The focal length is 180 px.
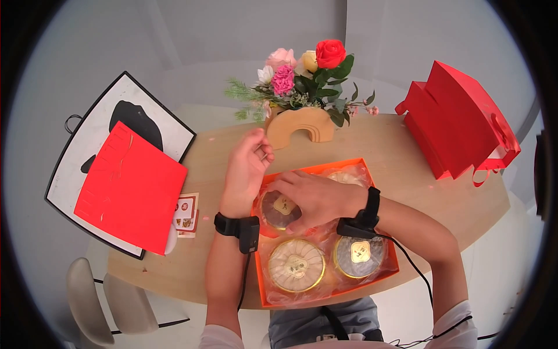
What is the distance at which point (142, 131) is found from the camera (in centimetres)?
44.9

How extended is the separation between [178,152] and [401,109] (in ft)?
2.741

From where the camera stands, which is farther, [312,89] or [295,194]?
[312,89]

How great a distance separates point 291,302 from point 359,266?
5.82 inches

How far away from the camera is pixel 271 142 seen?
503 millimetres

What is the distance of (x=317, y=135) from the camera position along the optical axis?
528 mm

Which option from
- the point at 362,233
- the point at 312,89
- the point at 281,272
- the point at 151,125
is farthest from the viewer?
the point at 151,125

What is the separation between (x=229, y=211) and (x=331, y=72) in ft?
1.077

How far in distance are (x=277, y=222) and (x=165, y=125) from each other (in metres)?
0.491

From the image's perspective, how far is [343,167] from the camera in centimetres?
40.7

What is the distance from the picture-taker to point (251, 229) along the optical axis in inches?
11.14

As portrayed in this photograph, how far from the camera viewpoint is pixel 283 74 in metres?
0.329

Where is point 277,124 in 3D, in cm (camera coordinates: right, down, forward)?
(0.1, -13.5, 45.6)

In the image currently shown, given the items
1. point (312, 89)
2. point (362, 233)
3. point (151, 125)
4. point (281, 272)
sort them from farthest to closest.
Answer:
point (151, 125)
point (312, 89)
point (281, 272)
point (362, 233)

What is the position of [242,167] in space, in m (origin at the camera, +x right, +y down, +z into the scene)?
(-0.057, -0.013, 0.300)

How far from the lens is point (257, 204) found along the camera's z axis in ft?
1.285

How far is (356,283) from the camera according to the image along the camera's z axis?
0.942ft

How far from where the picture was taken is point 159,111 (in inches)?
19.09

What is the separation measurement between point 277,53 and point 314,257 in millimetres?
478

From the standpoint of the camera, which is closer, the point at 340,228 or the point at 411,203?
the point at 340,228

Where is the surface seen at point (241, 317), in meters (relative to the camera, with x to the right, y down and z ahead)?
(-0.393, 1.600, 1.513)

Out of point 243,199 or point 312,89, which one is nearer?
point 243,199

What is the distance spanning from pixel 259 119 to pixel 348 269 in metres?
0.399
